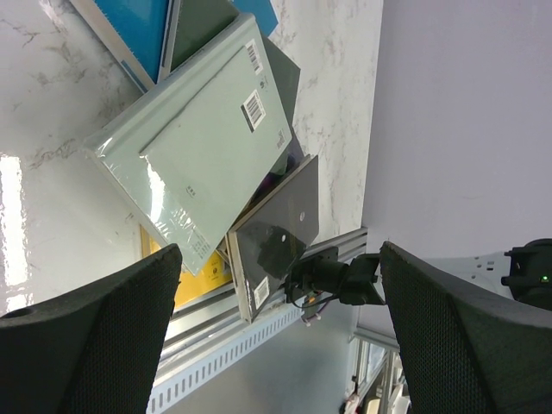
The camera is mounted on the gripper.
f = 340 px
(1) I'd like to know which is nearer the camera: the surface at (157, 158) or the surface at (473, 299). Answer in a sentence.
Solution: Measured from the camera, the closer of the surface at (157, 158) and the surface at (473, 299) is the surface at (473, 299).
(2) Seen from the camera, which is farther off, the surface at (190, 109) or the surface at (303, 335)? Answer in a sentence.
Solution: Between the surface at (190, 109) and the surface at (303, 335), the one lying at greater depth is the surface at (303, 335).
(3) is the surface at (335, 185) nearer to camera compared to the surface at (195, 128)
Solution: no
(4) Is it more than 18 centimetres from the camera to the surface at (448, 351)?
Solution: no
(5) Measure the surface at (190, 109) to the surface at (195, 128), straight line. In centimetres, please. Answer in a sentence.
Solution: The real-world distance between the surface at (190, 109) and the surface at (195, 128) is approximately 1.7 centimetres.
